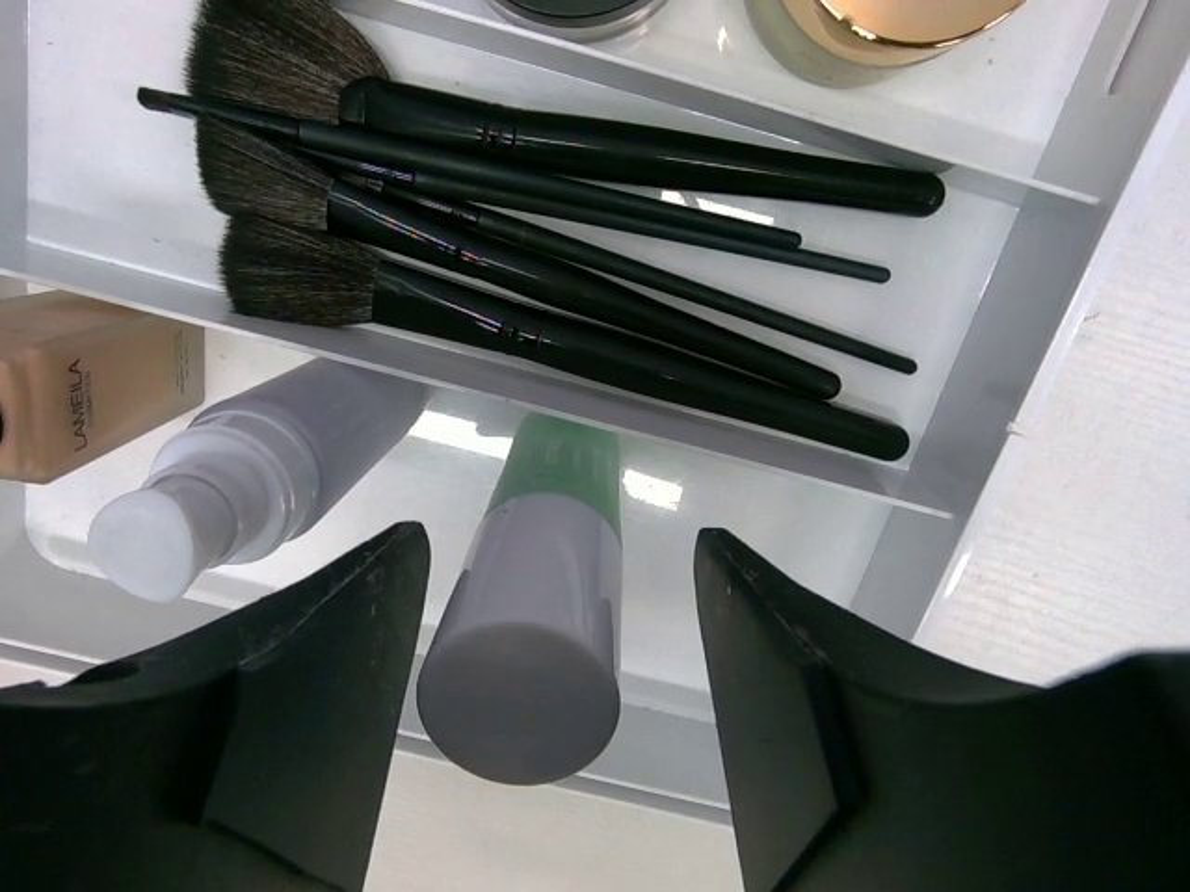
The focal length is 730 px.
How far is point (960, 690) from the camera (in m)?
0.07
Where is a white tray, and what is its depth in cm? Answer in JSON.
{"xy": [1044, 121], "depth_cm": 18.2}
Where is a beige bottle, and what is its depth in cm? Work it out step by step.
Pixel: (97, 372)
Opposite edges: (102, 301), (102, 454)
Apparent size = 454 - 301 = 153 px
Actual size: about 3.7 cm
Distance = focal length * actual size / apparent size = 730 * 3.7 / 153 = 17.7 cm
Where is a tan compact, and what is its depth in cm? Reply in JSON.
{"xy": [832, 41], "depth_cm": 14.7}
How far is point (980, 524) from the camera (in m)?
0.18
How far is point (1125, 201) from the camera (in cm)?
15.4
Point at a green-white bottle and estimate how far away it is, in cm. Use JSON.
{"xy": [517, 692], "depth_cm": 10.3}
